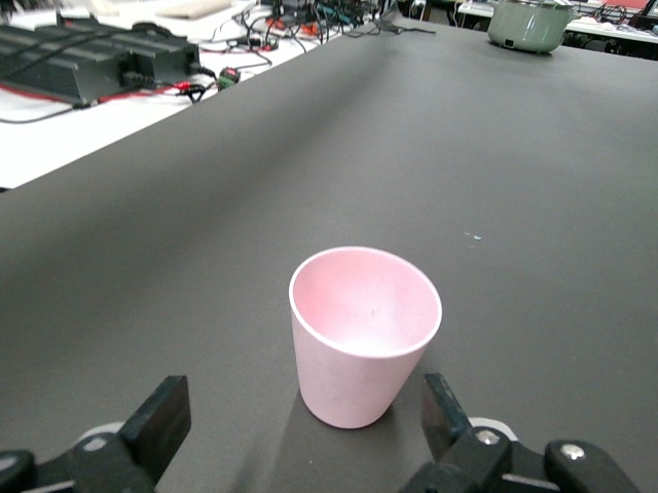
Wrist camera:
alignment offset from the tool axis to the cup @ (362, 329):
0.028 metres right and 0.008 metres up
